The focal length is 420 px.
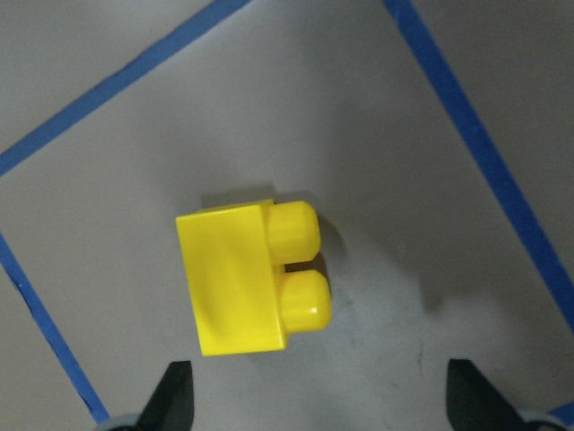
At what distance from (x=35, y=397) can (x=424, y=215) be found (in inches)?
9.69

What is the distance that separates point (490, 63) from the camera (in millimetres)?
178

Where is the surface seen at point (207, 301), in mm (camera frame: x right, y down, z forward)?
(-38, 38, 183)

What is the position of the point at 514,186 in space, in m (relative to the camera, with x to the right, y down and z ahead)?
(0.097, -0.012, 0.185)

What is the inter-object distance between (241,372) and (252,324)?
57 mm

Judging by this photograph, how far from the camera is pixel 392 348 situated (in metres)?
0.206

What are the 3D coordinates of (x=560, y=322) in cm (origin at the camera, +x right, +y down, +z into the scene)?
(12.1, 4.9, 19.0)

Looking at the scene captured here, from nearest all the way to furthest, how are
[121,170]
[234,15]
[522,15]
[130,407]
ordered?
[522,15], [234,15], [121,170], [130,407]

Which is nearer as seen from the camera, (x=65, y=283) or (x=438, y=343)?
(x=438, y=343)

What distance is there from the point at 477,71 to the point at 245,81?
0.339 feet

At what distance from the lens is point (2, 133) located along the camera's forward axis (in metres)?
0.221

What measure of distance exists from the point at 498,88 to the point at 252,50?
0.361ft

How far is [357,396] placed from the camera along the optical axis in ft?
0.699

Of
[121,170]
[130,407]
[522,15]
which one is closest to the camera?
[522,15]

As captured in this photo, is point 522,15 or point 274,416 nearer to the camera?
point 522,15

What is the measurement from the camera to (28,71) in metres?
0.214

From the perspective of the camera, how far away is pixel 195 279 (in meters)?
0.182

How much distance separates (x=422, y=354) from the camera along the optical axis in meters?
0.204

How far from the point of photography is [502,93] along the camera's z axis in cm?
17.9

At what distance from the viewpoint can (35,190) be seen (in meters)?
0.228

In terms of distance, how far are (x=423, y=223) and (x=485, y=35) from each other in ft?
0.276

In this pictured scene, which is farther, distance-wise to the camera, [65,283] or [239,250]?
[65,283]

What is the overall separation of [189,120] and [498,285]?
166 millimetres
